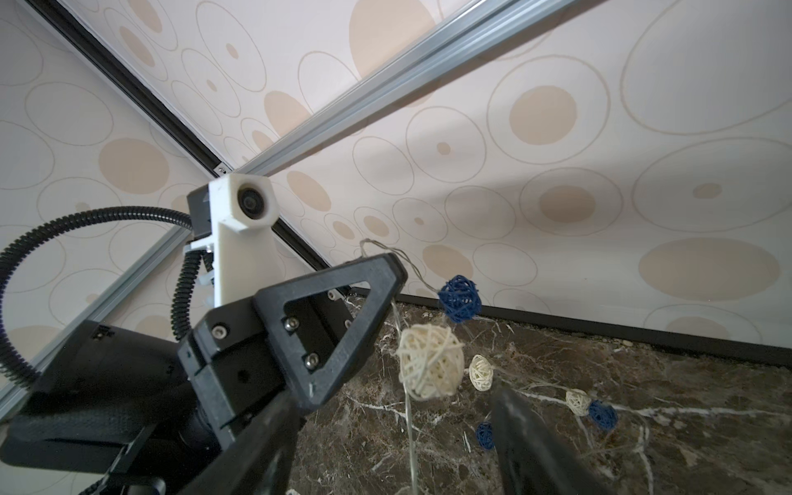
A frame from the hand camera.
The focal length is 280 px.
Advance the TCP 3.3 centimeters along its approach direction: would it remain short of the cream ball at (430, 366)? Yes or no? No.
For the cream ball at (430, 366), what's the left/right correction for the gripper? 0.5 inches right.
